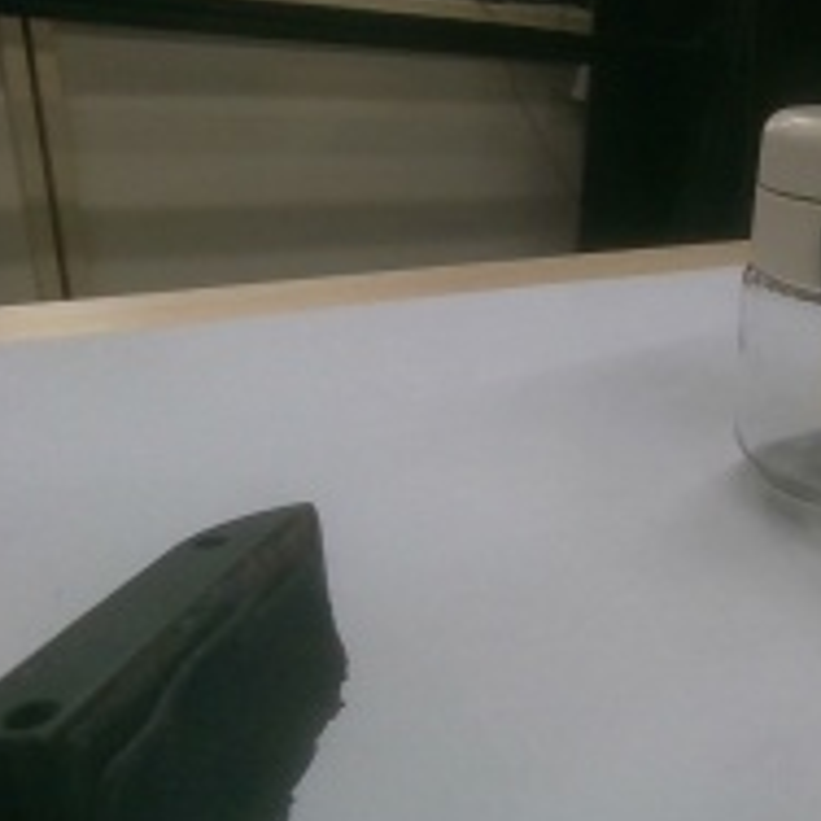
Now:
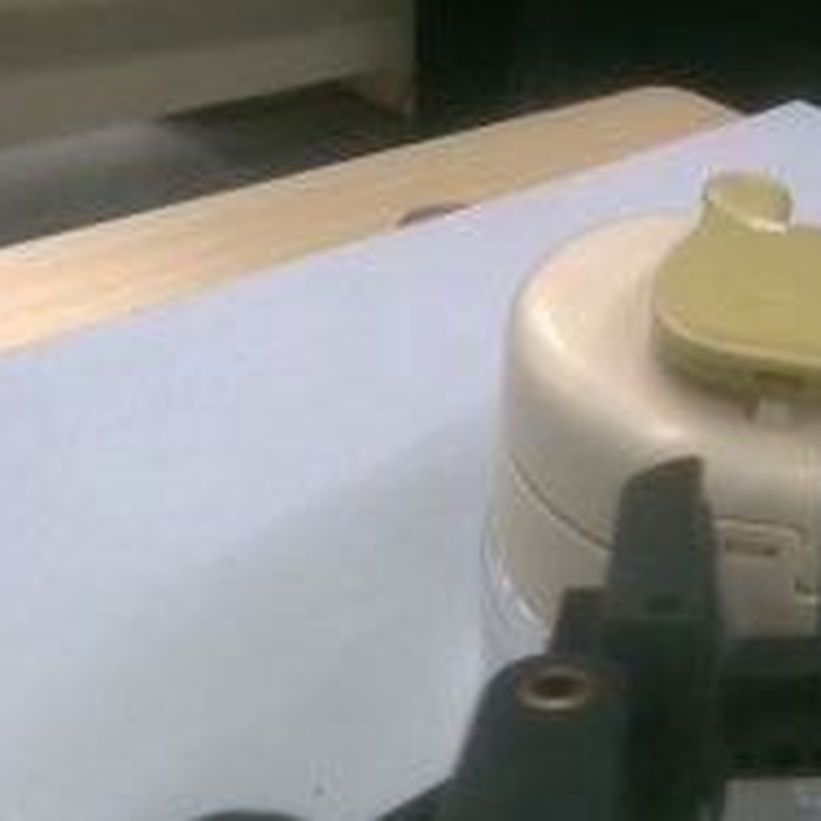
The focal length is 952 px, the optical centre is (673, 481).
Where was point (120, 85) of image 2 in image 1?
[336, 268]
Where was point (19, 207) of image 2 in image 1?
hidden
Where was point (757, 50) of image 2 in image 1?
out of view
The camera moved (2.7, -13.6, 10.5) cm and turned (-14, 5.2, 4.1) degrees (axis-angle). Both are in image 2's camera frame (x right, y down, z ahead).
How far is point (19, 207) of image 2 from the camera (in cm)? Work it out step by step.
Match in image 1: hidden, so can't triangulate
Estimated depth ≈ 160.1 cm
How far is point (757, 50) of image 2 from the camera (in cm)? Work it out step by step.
Match in image 1: out of view, so can't triangulate
Estimated depth ≈ 85.2 cm
